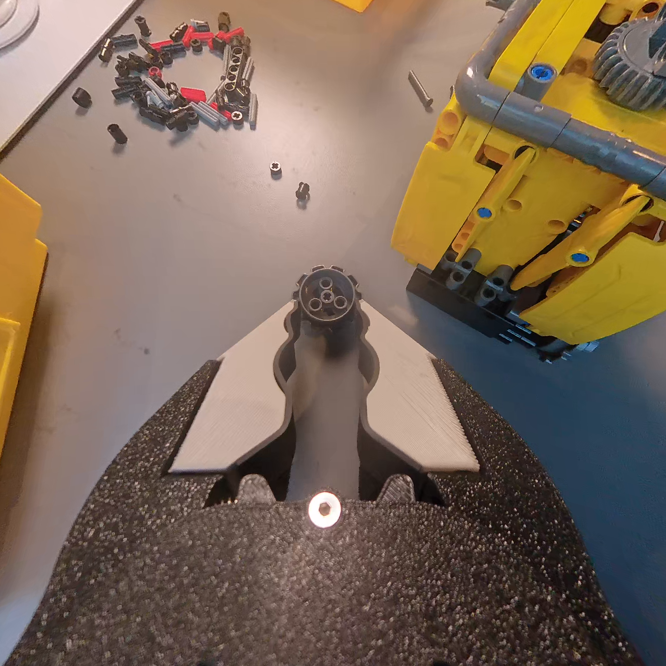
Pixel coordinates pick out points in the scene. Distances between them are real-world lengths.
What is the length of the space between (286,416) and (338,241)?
130 millimetres

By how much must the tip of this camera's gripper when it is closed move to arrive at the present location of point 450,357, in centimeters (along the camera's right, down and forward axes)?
(6.8, 2.8, 1.0)

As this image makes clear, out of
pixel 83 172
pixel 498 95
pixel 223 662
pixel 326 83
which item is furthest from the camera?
pixel 326 83

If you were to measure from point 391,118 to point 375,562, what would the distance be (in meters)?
0.248

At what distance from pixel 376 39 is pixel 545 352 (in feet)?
0.849

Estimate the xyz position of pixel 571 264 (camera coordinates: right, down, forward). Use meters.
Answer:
(0.080, -0.023, 0.093)

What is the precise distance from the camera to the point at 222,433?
0.231 ft

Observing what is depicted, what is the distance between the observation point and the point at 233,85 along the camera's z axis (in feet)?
0.624

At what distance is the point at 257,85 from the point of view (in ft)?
0.658

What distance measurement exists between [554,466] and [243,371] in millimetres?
172

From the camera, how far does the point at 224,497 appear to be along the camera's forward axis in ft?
0.198

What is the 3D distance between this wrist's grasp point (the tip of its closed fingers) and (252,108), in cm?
15.4

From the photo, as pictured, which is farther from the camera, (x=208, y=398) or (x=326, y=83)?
(x=326, y=83)

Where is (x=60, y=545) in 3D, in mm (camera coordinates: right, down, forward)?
(-129, 101, 133)

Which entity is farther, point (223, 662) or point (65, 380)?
point (65, 380)

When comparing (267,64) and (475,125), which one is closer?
(475,125)

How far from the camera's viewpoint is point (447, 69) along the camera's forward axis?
212 mm

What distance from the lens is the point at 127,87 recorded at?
7.46 inches

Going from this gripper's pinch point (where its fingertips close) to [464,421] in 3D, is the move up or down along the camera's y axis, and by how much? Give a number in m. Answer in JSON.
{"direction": "down", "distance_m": 0.038}

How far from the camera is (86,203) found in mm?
173

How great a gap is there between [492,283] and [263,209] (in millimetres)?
140

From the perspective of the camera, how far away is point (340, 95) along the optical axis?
7.96 inches

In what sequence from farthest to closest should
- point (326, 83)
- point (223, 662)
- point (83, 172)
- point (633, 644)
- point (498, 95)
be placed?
1. point (326, 83)
2. point (83, 172)
3. point (633, 644)
4. point (498, 95)
5. point (223, 662)

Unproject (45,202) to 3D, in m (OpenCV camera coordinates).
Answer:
(-0.177, -0.081, 0.172)

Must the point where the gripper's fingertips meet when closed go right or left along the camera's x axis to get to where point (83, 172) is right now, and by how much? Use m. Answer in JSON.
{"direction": "left", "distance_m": 0.159}

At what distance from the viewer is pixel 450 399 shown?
0.081 meters

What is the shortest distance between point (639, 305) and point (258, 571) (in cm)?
12.9
